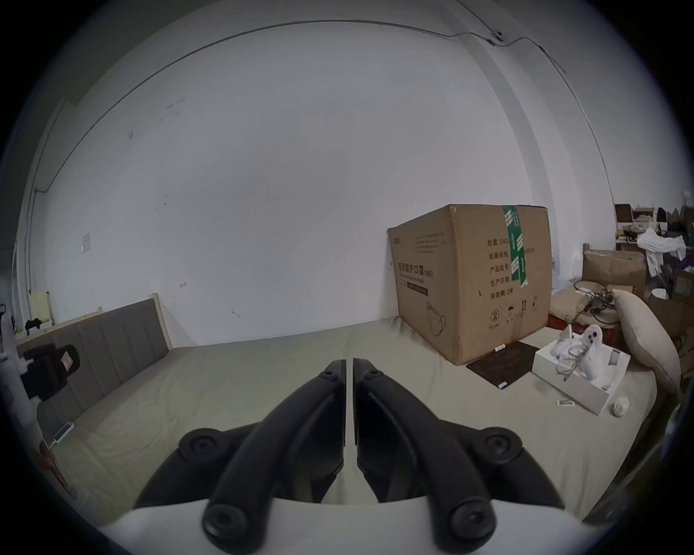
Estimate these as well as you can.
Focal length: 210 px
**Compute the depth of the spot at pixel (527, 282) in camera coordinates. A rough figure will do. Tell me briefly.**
About 55 cm.

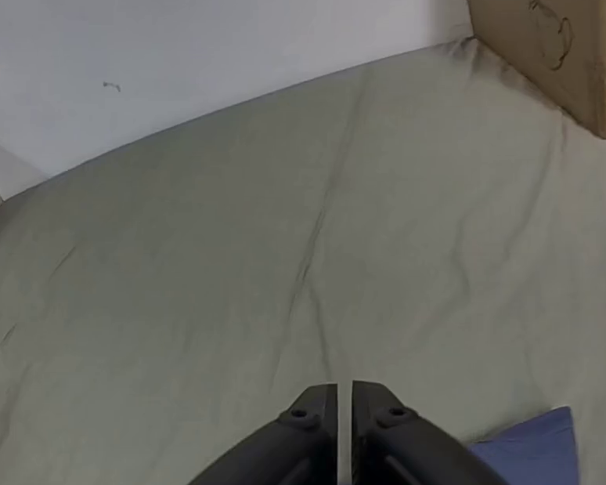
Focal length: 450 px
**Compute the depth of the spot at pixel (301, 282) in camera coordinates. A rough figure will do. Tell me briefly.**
About 49 cm.

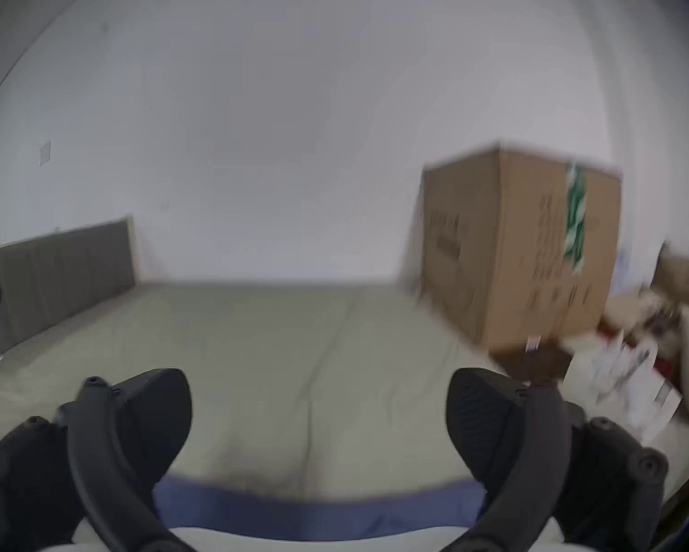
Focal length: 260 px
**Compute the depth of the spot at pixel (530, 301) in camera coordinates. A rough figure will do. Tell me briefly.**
About 57 cm.

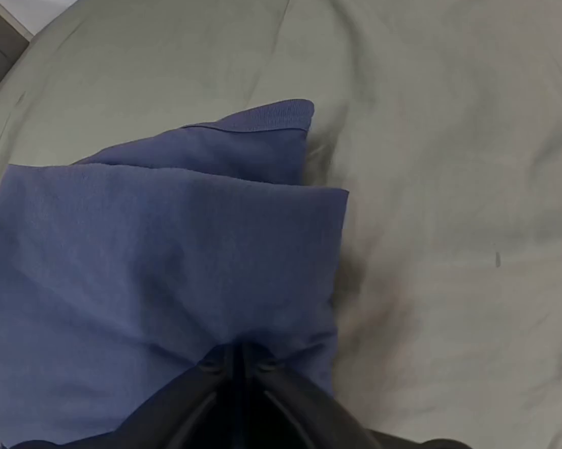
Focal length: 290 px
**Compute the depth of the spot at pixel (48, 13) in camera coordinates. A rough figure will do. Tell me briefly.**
About 67 cm.

